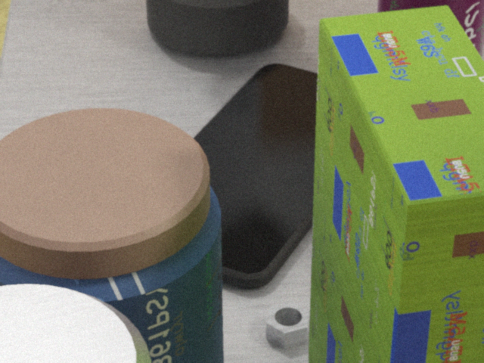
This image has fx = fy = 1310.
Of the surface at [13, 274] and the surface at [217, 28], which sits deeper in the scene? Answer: the surface at [217, 28]
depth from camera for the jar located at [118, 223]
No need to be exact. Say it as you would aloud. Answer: four hundred four millimetres
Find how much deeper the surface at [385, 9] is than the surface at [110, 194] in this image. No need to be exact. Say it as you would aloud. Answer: two hundred fourteen millimetres
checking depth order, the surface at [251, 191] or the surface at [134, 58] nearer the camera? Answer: the surface at [251, 191]
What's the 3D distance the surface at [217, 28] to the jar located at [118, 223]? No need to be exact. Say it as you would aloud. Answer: two hundred seventy-five millimetres
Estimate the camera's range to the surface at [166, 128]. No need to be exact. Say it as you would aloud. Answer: four hundred forty-five millimetres
